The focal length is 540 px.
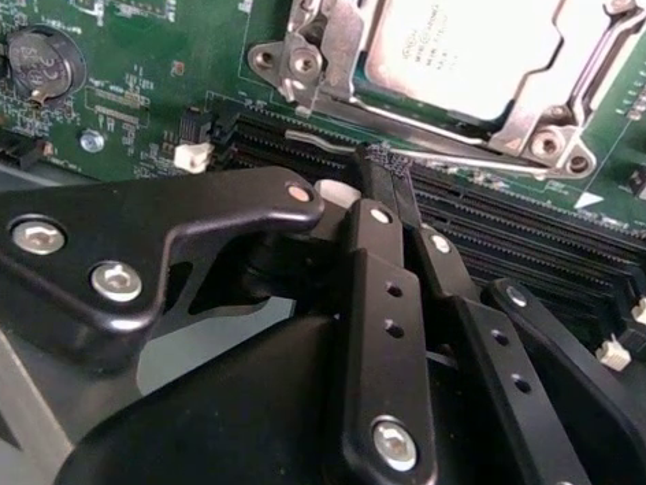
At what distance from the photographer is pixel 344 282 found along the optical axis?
0.322 ft

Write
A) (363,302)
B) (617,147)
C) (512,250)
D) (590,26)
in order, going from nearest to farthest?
(363,302) → (590,26) → (617,147) → (512,250)

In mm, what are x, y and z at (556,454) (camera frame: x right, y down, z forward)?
(32, 29, 74)

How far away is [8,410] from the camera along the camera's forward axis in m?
0.072

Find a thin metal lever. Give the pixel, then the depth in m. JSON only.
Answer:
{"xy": [448, 152], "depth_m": 0.156}

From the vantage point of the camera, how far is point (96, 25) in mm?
157

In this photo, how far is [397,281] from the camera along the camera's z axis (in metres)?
0.097

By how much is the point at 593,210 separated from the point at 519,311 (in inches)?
2.61

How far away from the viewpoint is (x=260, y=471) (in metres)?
0.064

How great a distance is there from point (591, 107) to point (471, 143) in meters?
0.032

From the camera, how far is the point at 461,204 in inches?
6.48

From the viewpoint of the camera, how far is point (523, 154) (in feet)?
0.482

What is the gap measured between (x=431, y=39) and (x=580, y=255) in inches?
3.33

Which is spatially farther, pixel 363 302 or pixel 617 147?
pixel 617 147

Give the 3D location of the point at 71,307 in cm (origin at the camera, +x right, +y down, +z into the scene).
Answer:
(-3.0, 0.8, 6.7)

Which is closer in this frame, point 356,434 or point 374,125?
point 356,434

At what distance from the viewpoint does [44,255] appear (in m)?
0.071

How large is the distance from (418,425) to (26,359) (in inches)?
1.96

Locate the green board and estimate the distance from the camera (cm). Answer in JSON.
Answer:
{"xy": [175, 21], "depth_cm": 15.1}
